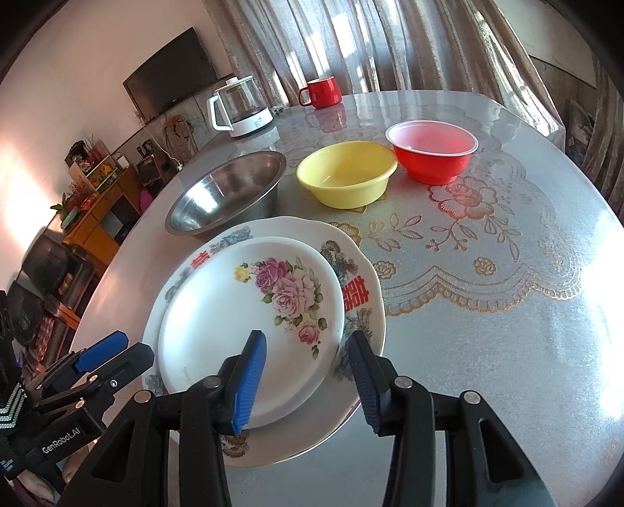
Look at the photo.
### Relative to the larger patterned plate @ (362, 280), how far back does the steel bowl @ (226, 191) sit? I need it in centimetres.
16.7

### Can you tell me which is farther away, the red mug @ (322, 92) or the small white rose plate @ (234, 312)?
red mug

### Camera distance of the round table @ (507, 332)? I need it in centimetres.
12.6

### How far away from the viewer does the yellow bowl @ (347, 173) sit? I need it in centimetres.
28.3

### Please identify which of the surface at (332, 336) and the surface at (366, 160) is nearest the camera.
surface at (332, 336)

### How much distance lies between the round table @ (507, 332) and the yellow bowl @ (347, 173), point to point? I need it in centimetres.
25.1

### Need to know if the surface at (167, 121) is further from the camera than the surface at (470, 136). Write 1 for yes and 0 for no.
1

